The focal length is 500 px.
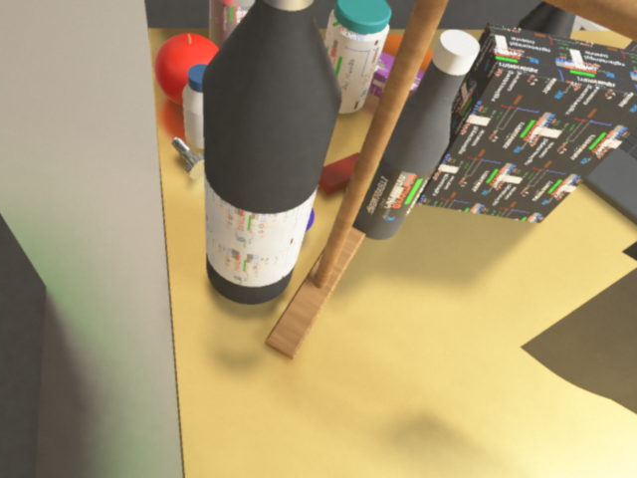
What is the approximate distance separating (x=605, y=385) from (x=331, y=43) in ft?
1.409

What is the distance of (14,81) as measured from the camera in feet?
4.977

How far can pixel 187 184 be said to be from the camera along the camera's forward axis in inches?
21.40

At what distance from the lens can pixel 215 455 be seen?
16.01 inches

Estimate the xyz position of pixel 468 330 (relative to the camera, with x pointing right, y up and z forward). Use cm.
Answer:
(15.2, -9.2, 51.1)

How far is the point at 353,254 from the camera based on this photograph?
52.3 centimetres

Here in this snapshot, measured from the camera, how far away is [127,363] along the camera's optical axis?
3.725 ft

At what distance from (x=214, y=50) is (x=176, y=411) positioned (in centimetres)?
82.8

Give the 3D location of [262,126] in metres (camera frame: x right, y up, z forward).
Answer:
(-0.032, 0.064, 0.285)

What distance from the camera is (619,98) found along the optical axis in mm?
443

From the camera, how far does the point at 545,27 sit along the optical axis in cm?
54.4

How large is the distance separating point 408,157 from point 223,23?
0.309 meters

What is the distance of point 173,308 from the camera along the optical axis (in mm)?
466

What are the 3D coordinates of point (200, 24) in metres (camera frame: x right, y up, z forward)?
(-0.240, 0.436, 1.006)

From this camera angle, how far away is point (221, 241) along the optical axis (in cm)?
40.1

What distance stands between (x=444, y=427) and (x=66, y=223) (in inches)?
45.86
